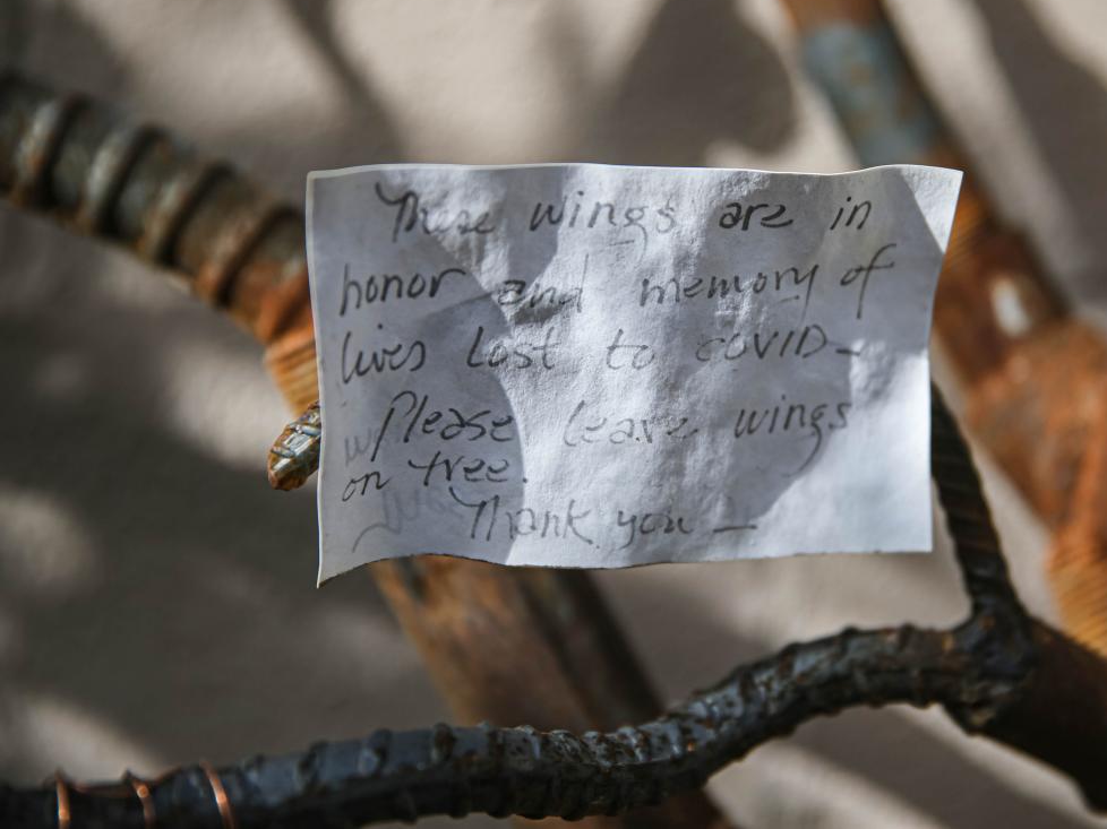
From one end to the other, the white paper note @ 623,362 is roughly 11.5 centimeters.
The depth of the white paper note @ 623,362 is 37.8 centimeters.
